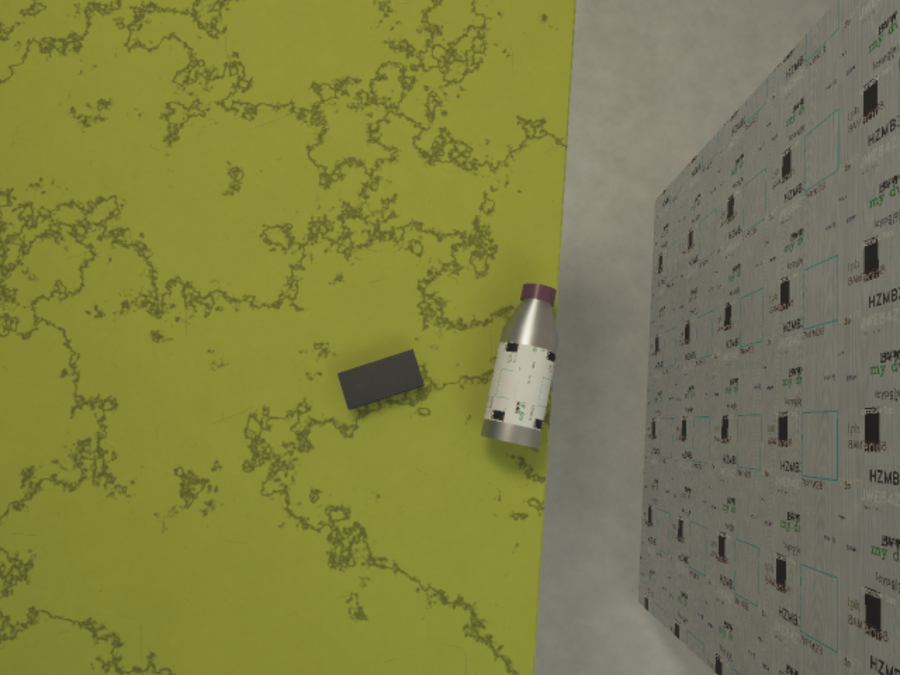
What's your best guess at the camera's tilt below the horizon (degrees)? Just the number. 82
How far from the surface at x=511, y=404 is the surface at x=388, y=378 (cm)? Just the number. 11.2
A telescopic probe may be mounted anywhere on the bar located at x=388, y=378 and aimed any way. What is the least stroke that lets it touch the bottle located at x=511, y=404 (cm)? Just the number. 5.8
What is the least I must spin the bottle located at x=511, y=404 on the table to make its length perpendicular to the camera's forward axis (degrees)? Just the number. 78
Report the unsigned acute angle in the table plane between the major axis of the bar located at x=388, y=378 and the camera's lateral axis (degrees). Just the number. 18
